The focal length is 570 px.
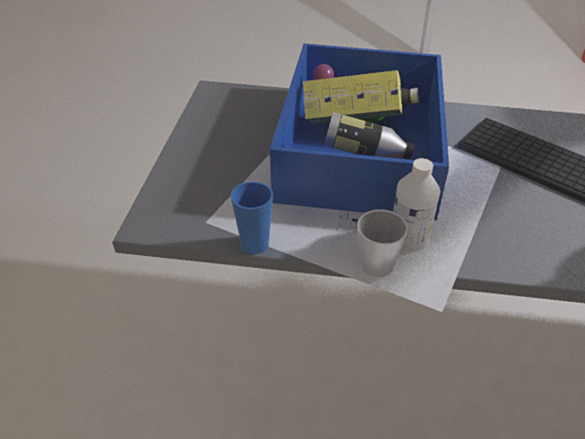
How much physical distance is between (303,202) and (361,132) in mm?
164

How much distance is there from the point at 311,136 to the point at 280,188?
22.1 centimetres

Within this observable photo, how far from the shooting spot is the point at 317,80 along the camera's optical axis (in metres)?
1.136

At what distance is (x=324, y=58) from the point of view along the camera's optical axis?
125.3cm

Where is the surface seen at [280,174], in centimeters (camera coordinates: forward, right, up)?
(98.9, -2.1, 7.9)

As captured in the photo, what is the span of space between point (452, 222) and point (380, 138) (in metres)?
0.198

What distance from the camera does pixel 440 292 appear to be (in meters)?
0.883

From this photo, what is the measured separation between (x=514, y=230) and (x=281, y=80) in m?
1.929

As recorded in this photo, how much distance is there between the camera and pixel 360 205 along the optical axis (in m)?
1.008

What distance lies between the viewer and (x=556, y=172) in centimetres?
107.8

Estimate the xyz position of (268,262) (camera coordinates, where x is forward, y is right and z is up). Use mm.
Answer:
(946, -40, -72)

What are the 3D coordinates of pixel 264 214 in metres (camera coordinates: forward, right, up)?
(0.882, -0.043, 0.008)

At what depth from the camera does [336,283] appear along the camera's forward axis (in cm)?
179.1

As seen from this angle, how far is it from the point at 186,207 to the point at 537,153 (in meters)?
0.703

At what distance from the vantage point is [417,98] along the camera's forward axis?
1.163 m

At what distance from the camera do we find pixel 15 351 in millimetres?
1617

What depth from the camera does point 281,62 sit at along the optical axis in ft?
9.378

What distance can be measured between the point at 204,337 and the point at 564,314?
1.087 metres
